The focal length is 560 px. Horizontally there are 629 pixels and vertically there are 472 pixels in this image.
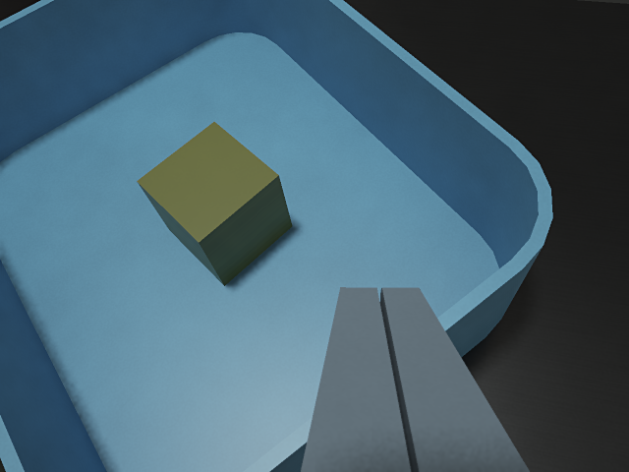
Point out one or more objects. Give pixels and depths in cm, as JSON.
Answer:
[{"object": "bin", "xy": [144, 307], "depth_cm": 20.4}, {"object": "cube", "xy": [218, 202], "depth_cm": 18.1}]

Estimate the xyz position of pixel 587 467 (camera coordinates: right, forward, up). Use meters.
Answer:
(0.082, 0.168, -0.070)

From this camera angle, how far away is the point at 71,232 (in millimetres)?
223

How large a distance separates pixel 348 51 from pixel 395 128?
33 mm

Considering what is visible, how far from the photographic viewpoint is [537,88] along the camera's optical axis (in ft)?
0.784

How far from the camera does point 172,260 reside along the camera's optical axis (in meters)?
0.212

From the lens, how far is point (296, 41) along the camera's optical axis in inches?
9.51

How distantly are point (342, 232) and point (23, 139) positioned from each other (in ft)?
0.486

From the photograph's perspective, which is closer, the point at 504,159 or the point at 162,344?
the point at 504,159

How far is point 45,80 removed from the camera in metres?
0.232

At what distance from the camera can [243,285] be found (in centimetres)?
20.4

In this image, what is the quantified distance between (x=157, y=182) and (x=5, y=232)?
84mm

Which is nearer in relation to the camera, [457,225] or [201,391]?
[201,391]

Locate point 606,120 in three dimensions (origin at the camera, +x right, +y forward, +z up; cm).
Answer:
(11.9, 22.8, 4.7)

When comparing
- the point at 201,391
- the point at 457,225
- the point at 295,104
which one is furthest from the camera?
the point at 295,104

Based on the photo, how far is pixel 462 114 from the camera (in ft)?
0.556

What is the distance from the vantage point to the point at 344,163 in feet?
0.742

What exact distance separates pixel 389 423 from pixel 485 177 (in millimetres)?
125
